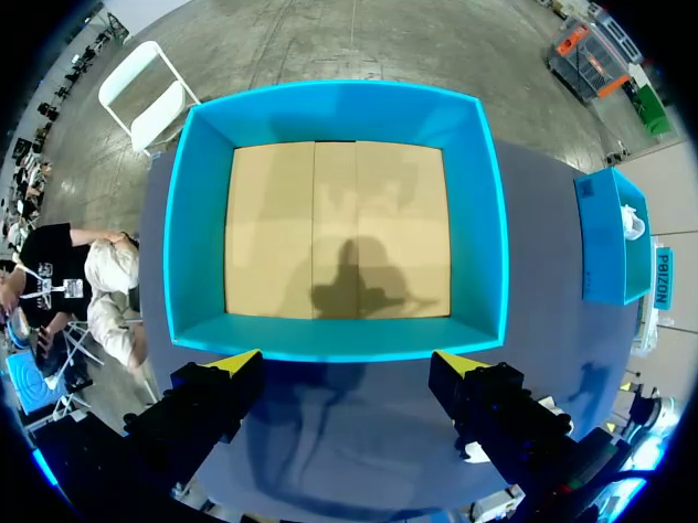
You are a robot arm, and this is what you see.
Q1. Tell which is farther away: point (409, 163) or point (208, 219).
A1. point (409, 163)

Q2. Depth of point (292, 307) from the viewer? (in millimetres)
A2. 336 mm

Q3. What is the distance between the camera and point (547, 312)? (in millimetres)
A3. 346 mm

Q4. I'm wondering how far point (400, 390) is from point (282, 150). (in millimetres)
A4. 440 mm

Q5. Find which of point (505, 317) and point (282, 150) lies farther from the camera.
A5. point (282, 150)

